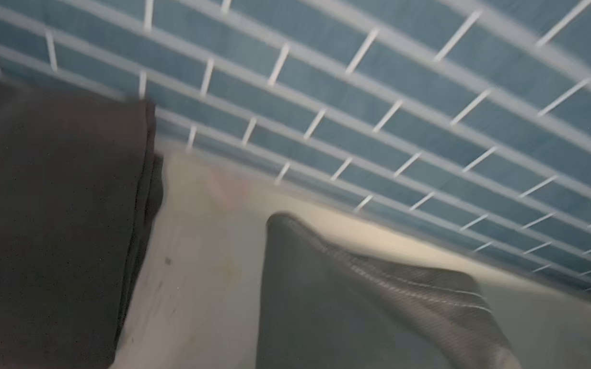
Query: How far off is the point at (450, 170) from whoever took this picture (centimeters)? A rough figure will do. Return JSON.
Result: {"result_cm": 42}
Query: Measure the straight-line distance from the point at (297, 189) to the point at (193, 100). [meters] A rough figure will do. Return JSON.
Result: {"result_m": 0.16}
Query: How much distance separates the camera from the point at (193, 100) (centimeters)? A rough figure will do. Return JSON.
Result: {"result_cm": 36}
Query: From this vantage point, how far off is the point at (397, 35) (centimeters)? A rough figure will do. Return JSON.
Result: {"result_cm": 31}
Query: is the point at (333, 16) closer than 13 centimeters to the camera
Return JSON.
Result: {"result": false}
